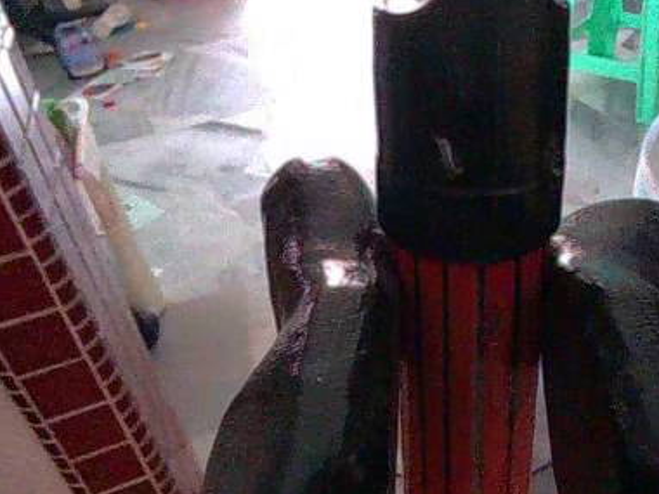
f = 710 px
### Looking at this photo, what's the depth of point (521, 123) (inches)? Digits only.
3.0

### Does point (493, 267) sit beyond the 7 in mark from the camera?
nope

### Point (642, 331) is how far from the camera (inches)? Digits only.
2.6

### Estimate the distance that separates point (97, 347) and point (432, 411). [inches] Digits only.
19.0

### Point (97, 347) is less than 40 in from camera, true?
yep

